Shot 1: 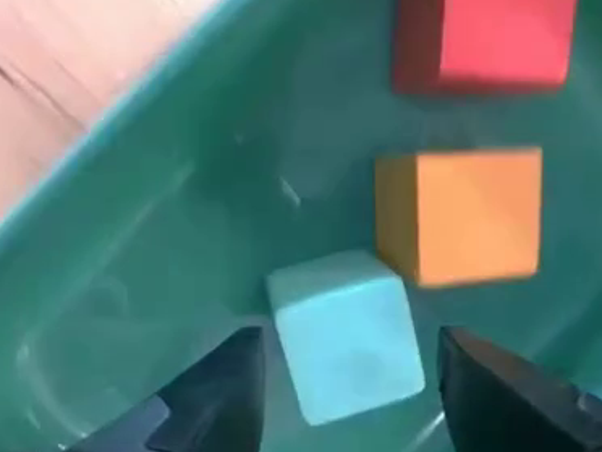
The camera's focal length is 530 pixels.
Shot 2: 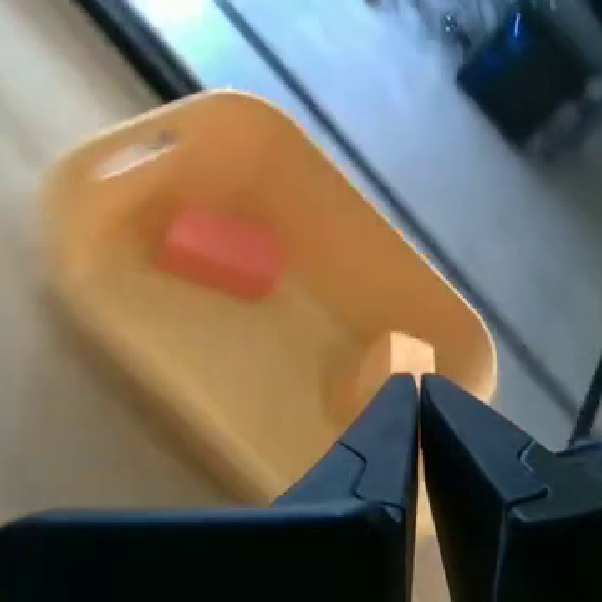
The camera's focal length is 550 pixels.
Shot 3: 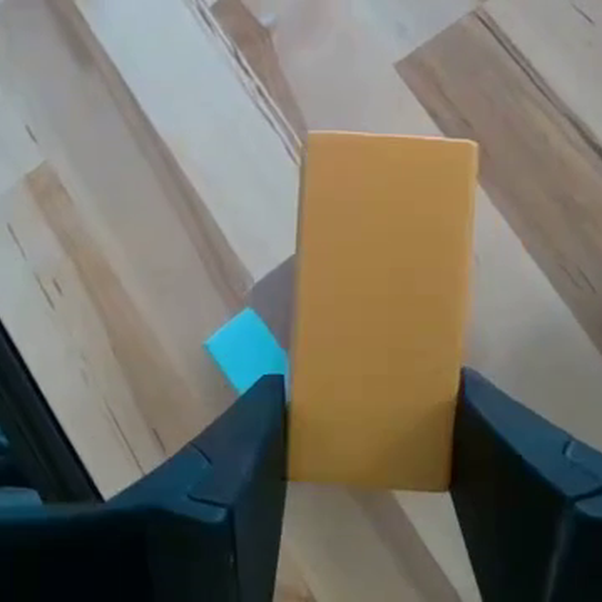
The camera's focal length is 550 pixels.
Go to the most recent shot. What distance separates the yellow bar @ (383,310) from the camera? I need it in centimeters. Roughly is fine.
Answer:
roughly 9 cm
